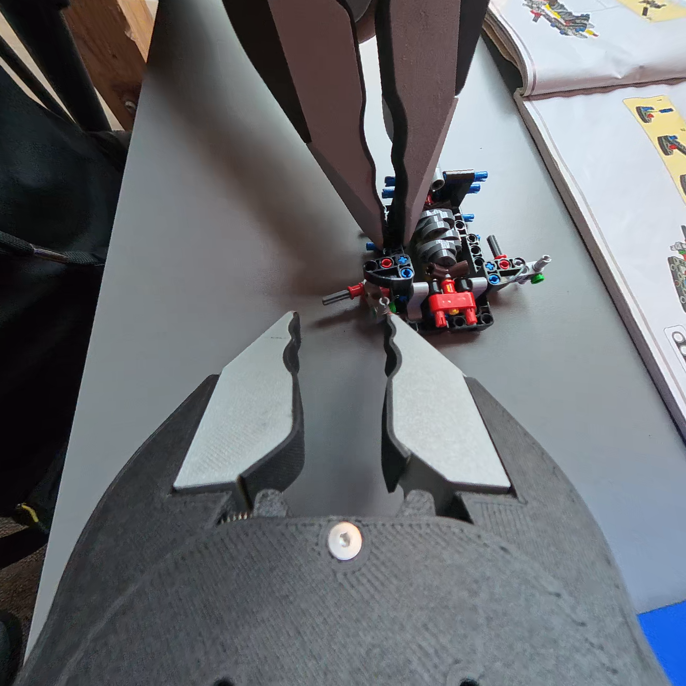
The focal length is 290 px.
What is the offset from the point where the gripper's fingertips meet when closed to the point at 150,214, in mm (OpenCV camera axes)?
(-121, -67, 28)

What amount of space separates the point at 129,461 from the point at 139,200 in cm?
18.4

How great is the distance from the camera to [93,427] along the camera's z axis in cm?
14.6

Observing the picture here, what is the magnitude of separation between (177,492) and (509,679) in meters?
0.06

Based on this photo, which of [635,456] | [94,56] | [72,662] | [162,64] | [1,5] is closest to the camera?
[72,662]

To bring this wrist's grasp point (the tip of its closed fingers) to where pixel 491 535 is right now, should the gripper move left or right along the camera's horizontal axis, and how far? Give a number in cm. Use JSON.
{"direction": "right", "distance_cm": 2.6}

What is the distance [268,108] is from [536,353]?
0.812 ft

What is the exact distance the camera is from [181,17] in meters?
0.23

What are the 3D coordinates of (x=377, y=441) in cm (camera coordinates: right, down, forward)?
(1.8, 5.2, 15.1)

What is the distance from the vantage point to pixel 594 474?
15.2cm

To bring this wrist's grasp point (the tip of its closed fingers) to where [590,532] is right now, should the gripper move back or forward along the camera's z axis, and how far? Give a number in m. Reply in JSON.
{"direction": "back", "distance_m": 0.098}

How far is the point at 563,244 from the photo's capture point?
19.2 cm

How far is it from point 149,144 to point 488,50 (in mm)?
278

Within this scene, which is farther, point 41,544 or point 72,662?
point 41,544

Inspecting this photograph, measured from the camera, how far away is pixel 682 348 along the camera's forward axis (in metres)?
0.17

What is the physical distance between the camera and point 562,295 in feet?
0.59

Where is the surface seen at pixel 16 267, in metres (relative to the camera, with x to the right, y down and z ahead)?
(-0.195, -0.045, 0.172)

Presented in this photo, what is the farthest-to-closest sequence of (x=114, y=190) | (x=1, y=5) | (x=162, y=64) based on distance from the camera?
(x=1, y=5) → (x=114, y=190) → (x=162, y=64)

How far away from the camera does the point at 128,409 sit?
149 millimetres

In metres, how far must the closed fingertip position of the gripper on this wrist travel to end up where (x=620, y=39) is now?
0.33

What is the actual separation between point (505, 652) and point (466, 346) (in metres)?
0.14

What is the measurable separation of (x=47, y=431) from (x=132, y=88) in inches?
42.77

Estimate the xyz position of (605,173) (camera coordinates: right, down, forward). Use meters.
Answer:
(0.185, -0.119, 0.202)

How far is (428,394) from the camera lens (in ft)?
0.28

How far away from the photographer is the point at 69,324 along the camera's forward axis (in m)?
0.20

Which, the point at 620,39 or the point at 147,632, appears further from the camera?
the point at 620,39
